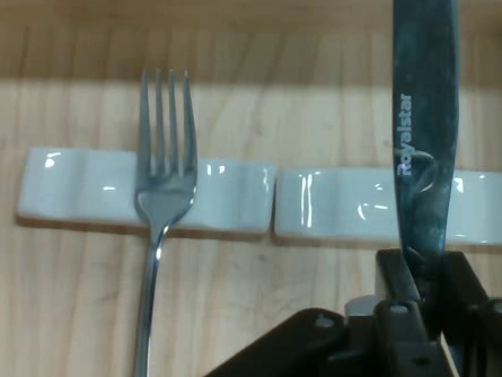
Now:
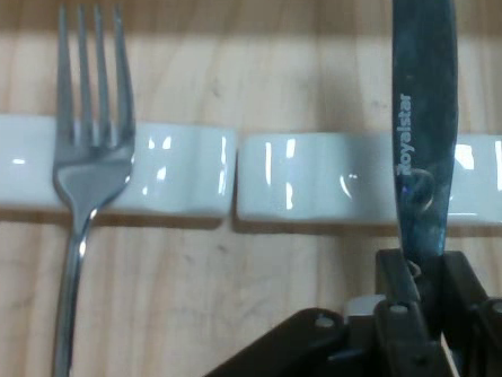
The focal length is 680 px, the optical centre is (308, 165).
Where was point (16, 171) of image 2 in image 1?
[105, 193]
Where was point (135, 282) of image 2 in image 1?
[196, 282]
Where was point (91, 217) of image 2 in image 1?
[164, 231]
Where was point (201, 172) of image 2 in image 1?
[247, 197]
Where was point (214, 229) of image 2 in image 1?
[257, 242]
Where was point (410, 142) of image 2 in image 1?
moved
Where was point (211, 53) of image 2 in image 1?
[256, 100]
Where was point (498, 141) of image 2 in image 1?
[484, 176]
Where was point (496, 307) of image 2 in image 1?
on the gripper
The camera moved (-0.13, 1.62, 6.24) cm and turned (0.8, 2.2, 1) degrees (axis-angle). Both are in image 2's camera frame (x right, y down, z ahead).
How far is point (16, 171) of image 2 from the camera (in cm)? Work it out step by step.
In image 1: (105, 193)
Lens distortion: small
With the camera's turn undone = (105, 193) rotated by (-0.8, -2.2, -1) degrees = (77, 207)
Parallax in x = 77 − 16 = 61 px
Pixels from centre = 77 − 308 = -231 px
Depth = (focal length × move right − pixels from centre × move ahead) / parallax = (680 × (-0.13) − (-231) × 6.24) / 61 = (-88.4 − (-1441.44)) / 61 = 1353.04 / 61 = 22.2 cm
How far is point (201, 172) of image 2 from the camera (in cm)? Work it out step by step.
In image 1: (247, 197)
Lens distortion: small
With the camera's turn undone = (247, 197) rotated by (-0.8, -2.2, -1) degrees = (221, 208)
Parallax in y = 208 − 172 = 36 px
Pixels from centre = 208 − 165 = 43 px
Depth = (focal length × move down − pixels from centre × move ahead) / parallax = (680 × 1.62 − 43 × 6.24) / 36 = (1101.6 − 268.32) / 36 = 833.28 / 36 = 23.1 cm
